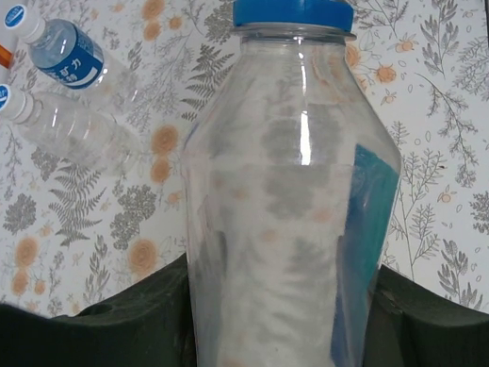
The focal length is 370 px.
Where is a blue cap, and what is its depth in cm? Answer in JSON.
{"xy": [259, 8], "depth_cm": 8.0}
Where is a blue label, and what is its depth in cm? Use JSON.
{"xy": [81, 66], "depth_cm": 41.5}
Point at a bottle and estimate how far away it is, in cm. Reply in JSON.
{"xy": [71, 132], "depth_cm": 38.8}
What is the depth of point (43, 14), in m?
0.618
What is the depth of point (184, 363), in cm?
8.7
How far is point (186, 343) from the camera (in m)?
0.088
